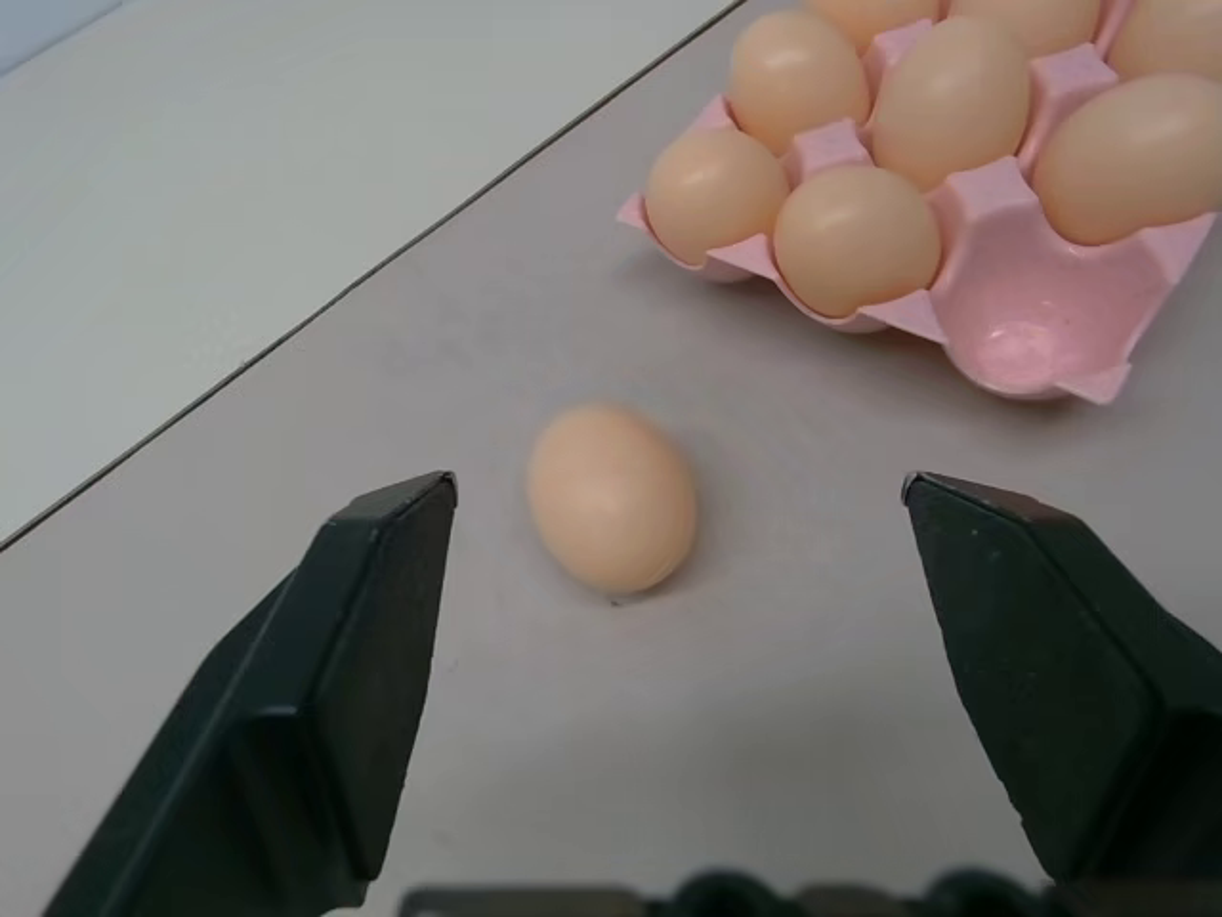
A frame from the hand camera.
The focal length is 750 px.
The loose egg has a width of 4.5 cm.
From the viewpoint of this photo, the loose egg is 16.5 cm away.
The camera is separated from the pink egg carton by 18.5 cm.
